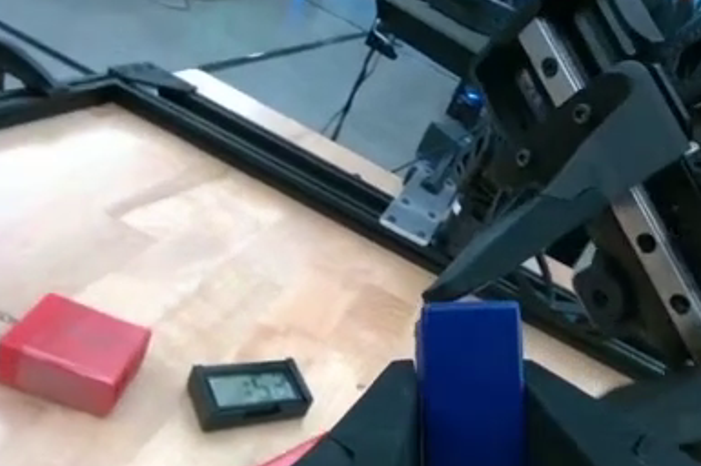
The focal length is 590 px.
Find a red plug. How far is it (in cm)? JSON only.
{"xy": [68, 359], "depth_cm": 27.7}
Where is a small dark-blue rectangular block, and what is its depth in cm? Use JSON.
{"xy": [468, 355], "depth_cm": 9.5}
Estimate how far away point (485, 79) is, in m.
0.206
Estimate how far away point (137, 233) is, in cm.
41.6
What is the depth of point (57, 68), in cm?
236.6
